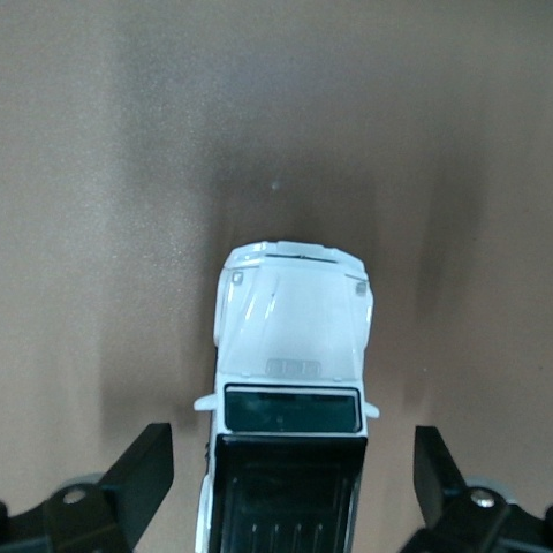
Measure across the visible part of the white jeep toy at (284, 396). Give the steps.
Real size ~ 5.0 cm
Opposite edges: (204, 396), (364, 396)
Size in pixels = 364 - 204 = 160 px
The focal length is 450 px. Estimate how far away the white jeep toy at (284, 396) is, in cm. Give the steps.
Depth = focal length * real size / size in pixels = 450 * 5.0 / 160 = 14.1 cm
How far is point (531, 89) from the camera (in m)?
0.167
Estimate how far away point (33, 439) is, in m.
0.161
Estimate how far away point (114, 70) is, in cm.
14.3
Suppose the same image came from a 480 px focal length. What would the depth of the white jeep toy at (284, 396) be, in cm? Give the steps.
Depth = focal length * real size / size in pixels = 480 * 5.0 / 160 = 15.0 cm
